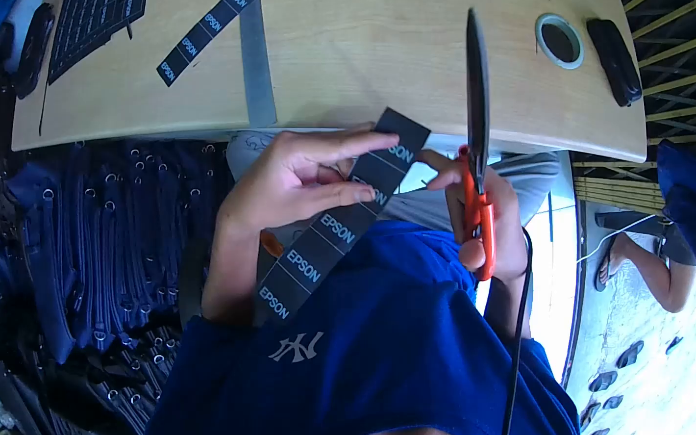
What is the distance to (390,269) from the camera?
1.470 ft

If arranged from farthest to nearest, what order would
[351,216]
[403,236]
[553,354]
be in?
[553,354]
[403,236]
[351,216]

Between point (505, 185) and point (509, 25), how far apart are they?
0.185 meters

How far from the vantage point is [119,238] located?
509mm

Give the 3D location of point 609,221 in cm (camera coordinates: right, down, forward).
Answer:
(109.4, 4.1, 90.2)

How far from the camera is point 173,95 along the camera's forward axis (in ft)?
0.929

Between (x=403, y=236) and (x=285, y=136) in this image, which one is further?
(x=403, y=236)

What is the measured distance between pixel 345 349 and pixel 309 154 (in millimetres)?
159

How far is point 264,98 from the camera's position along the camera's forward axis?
10.78 inches

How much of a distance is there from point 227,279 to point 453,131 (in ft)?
0.876

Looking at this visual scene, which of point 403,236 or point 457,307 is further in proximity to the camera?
point 403,236

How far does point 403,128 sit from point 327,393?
0.200 m

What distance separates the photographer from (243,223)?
0.233 m

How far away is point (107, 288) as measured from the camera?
46.8 cm

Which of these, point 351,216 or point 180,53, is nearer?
point 351,216

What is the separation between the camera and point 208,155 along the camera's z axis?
0.815m

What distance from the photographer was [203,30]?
0.884ft

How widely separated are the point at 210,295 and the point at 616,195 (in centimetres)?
109.2

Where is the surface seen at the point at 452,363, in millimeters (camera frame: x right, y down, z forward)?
(90, 126, 225)

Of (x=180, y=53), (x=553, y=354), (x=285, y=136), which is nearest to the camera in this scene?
(x=285, y=136)

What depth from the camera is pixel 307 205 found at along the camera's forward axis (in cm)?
22.9

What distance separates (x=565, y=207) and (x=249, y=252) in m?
1.154

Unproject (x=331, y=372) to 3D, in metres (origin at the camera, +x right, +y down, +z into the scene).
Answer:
(-0.011, 0.118, 0.207)
